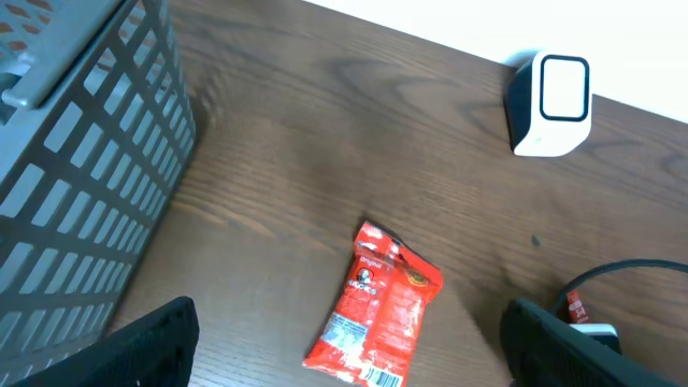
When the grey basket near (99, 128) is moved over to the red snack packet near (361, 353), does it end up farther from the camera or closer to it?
Farther
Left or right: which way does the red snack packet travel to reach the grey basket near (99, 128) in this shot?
Left
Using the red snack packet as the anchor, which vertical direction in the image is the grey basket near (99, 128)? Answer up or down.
Up
